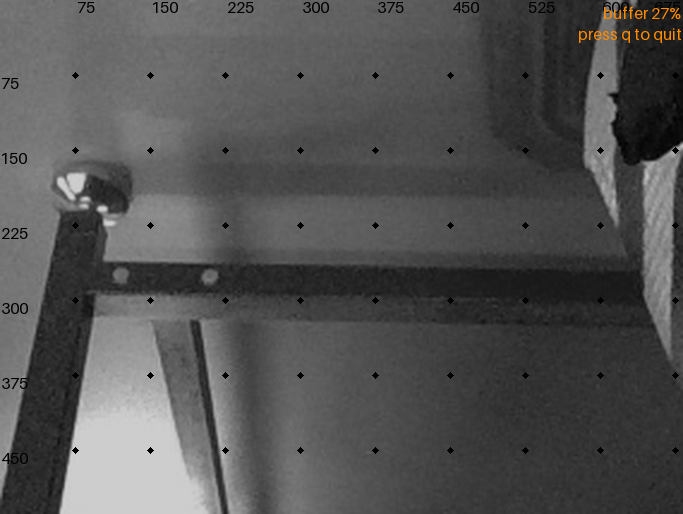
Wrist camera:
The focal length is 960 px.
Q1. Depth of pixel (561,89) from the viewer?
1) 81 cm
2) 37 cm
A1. 1) 81 cm

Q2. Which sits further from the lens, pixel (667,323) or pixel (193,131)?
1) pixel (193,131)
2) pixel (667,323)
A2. 1) pixel (193,131)

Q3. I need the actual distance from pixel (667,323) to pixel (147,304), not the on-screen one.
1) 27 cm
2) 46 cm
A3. 2) 46 cm

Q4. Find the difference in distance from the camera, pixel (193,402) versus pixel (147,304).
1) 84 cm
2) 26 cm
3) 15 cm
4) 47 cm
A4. 3) 15 cm

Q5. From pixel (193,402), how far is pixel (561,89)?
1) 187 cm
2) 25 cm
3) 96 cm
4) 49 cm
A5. 4) 49 cm

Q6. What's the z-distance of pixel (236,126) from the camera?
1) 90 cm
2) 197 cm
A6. 1) 90 cm

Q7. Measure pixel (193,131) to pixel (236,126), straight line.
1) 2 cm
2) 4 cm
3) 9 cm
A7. 2) 4 cm

